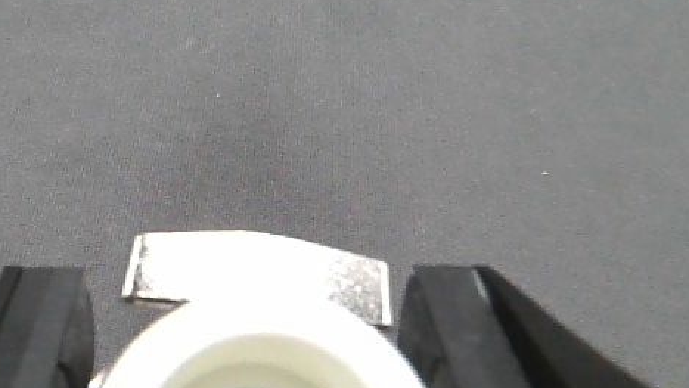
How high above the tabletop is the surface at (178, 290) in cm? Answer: 29.4
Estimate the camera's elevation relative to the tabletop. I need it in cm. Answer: 43.1
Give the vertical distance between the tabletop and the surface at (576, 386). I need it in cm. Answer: 35.2
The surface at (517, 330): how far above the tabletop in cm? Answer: 34.2
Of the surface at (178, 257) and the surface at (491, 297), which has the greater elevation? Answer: surface at (491, 297)
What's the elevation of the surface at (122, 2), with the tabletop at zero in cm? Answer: 0.0
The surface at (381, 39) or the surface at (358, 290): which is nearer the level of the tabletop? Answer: surface at (381, 39)
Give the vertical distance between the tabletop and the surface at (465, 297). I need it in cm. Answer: 33.7
